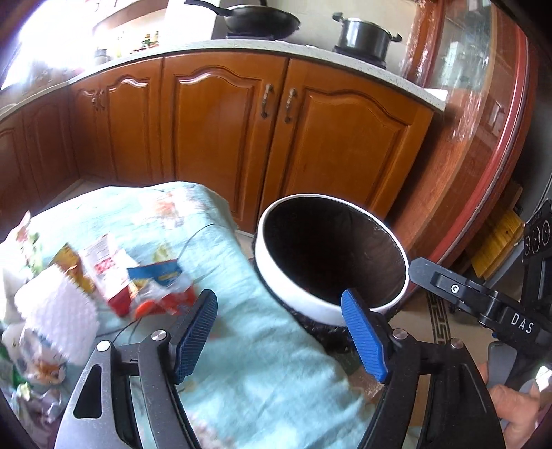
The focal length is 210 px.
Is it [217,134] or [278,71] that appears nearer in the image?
[278,71]

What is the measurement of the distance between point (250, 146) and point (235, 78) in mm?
233

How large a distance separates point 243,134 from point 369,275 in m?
0.560

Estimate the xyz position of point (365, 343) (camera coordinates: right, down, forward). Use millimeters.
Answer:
(37, 45, 78)

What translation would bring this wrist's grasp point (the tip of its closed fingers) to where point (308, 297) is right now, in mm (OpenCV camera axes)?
(25, 17, 49)

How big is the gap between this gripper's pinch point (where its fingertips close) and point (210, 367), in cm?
8.8

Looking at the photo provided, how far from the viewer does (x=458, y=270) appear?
791 mm

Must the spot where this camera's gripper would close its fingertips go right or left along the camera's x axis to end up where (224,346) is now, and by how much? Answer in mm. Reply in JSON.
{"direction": "left", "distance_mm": 46}

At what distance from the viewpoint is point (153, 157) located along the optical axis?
0.745 meters

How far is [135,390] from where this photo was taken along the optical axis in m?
0.108

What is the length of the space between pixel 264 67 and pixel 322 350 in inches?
25.95

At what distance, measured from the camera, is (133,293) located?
0.456 ft

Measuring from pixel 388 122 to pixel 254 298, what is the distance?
0.597m

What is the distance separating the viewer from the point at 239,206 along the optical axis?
0.819m

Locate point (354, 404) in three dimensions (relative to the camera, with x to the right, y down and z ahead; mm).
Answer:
(64, 146, 135)

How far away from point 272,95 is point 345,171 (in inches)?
12.78

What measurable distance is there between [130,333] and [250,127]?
63.1 centimetres

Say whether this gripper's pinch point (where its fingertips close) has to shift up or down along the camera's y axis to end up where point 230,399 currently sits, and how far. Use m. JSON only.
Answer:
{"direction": "down", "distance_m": 0.089}

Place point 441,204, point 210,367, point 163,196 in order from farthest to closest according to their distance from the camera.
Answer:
point 441,204, point 163,196, point 210,367

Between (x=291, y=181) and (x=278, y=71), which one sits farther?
(x=291, y=181)

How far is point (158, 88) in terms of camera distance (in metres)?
0.543

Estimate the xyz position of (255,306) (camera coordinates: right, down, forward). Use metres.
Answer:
(-0.023, 0.063, 0.189)

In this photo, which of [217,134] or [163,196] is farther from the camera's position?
[217,134]

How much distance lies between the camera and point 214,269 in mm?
212

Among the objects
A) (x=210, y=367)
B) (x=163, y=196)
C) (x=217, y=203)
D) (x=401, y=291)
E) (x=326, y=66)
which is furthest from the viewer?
(x=326, y=66)

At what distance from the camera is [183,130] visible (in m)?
0.646

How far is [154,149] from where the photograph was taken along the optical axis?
2.354 feet
